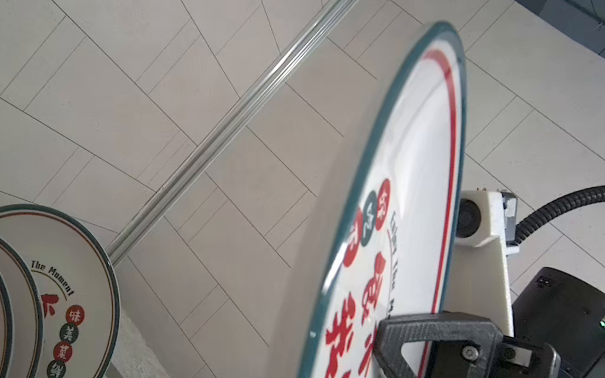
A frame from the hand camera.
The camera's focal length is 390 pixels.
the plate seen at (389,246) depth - 175 mm
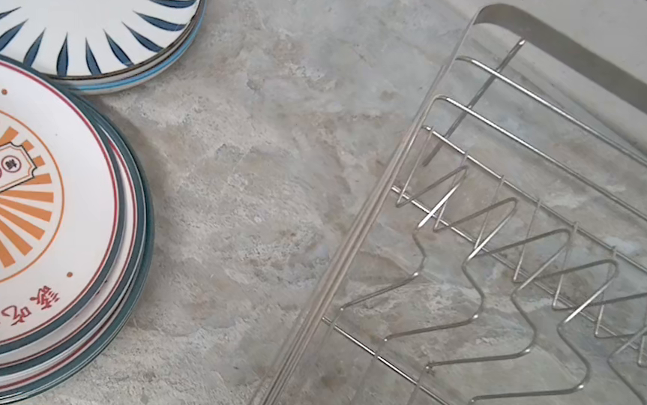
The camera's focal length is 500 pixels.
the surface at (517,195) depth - 451 mm
